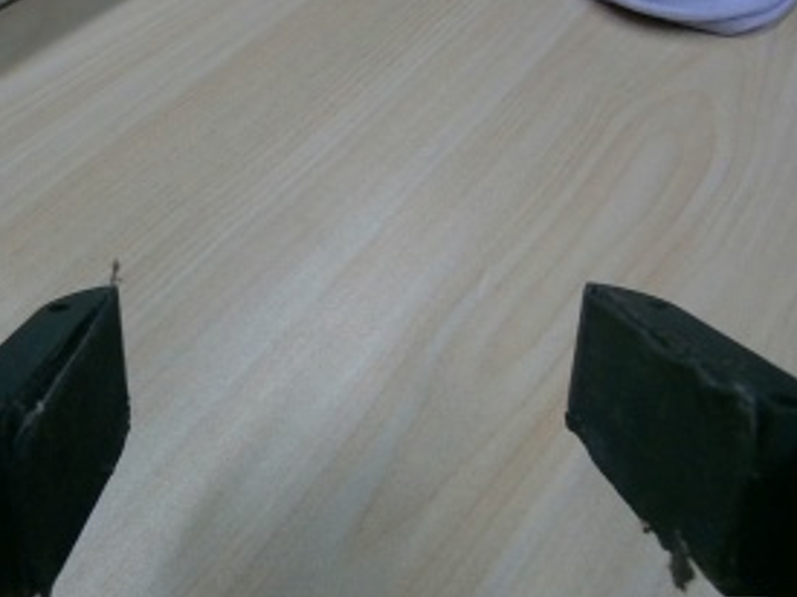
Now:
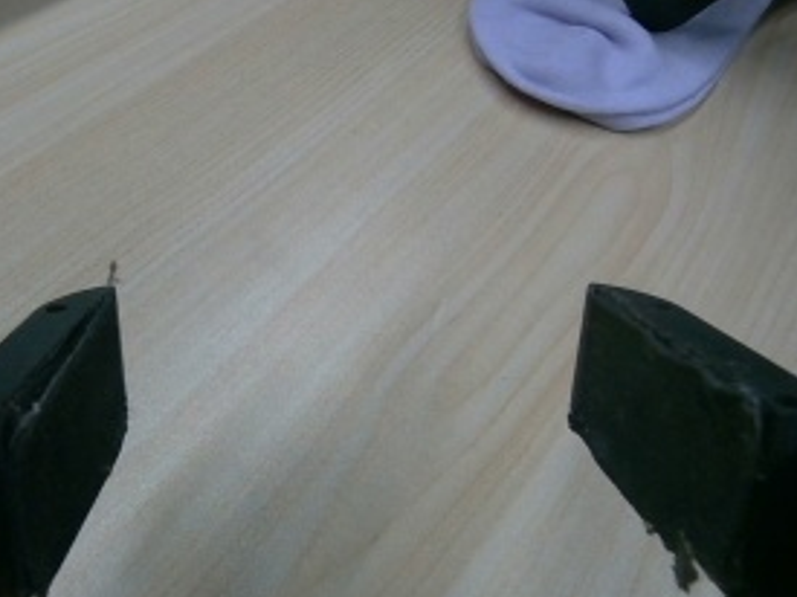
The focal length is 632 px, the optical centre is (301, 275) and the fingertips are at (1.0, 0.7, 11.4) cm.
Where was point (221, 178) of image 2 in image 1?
[266, 165]
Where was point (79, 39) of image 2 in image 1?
[124, 47]
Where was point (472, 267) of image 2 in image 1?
[516, 234]
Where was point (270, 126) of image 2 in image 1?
[310, 113]
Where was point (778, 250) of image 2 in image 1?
out of view
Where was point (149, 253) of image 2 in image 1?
[202, 240]
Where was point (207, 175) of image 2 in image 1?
[252, 164]
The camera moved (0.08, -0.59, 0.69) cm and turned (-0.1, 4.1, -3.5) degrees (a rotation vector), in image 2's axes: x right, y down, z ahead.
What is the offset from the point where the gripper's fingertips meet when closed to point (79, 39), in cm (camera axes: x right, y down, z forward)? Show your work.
In image 1: (124, 47)
Lens distortion: small, but the shift is too small to rely on once the turn is undone
Depth ≈ 20.1 cm
Right of the camera = (x - centre x) × depth / focal length = (79 - 301) × 20.1 / 632 = -7.1 cm
Down from the camera = (y - centre y) × depth / focal length = (39 - 275) × 20.1 / 632 = -7.5 cm
From the fingertips = (right, down, depth) - fingertips = (-7.1, -7.5, 20.1) - (1.0, 0.7, 11.4) = (-8.1, -8.2, 8.7) cm
Between the fingers? no
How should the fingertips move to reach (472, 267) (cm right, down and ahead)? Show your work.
In image 1: (516, 234)
Lens distortion: small
Without the rotation = (516, 234) rotated by (0.1, -4.1, 3.5) degrees = (469, 245)
Disparity in y = 245 - 267 = -22 px
Pixels from centre = 245 - 275 = -30 px
Depth = (focal length × move down - pixels from centre × move ahead) / disparity = (632 × (-0.59) - (-30) × 0.69) / (-22) = (-372.88 - (-20.7)) / (-22) = -352.18 / (-22) = 16.0 cm
Right of the camera = (x - centre x) × depth / focal length = (472 - 301) × 16.0 / 632 = 4.3 cm
Down from the camera = (y - centre y) × depth / focal length = (267 - 275) × 16.0 / 632 = -0.2 cm
From the fingertips = (right, down, depth) - fingertips = (4.3, -0.2, 16.0) - (1.0, 0.7, 11.4) = (3.3, -0.9, 4.6) cm
Between the fingers? no
